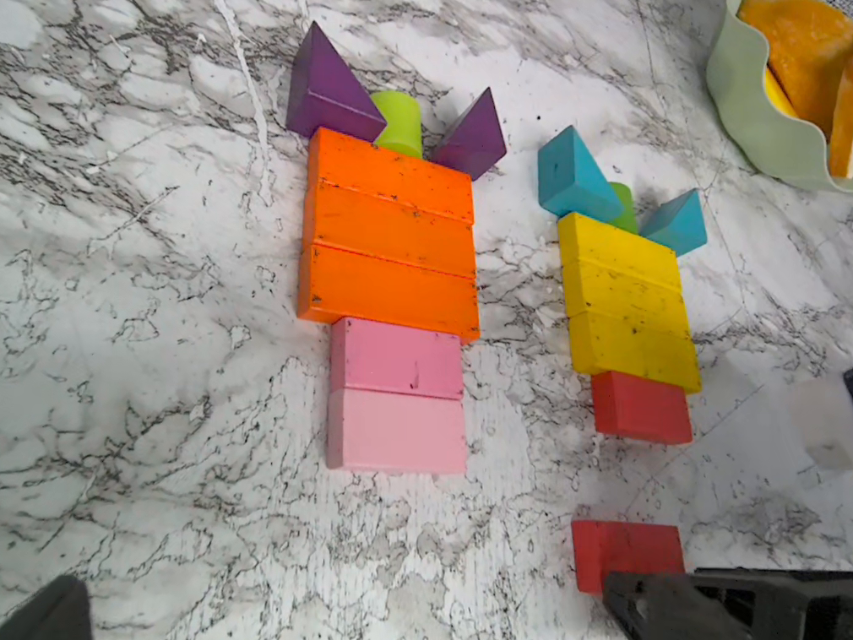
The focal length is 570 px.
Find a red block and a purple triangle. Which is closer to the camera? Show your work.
Red block: pixel (639, 407), depth: about 30.5 cm
Purple triangle: pixel (330, 100), depth: about 25.8 cm
Compare the depths: 25.8 < 30.5
Answer: purple triangle
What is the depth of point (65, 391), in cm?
19.7
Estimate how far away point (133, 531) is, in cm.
19.3
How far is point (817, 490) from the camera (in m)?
0.380
